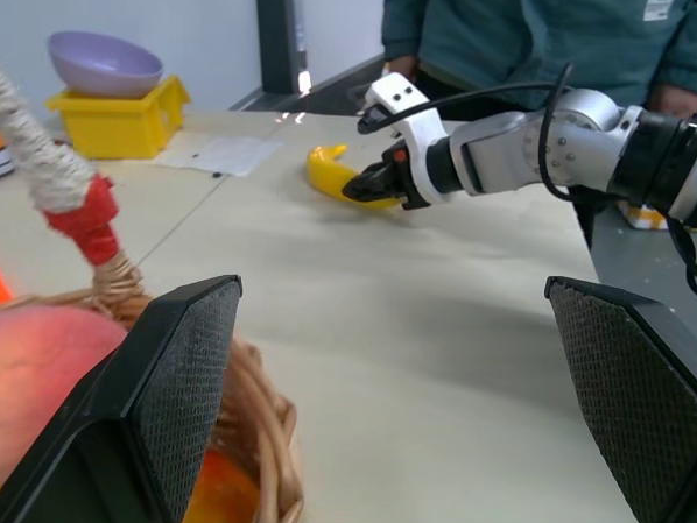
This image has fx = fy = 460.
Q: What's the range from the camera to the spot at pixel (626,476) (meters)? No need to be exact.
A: 0.07m
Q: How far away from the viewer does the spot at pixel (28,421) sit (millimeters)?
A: 150mm
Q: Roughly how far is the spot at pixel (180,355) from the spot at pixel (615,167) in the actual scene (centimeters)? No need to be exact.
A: 31cm
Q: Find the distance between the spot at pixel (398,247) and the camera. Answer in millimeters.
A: 412mm
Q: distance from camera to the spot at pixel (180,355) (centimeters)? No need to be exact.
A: 7cm
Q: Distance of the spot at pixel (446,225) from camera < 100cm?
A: yes
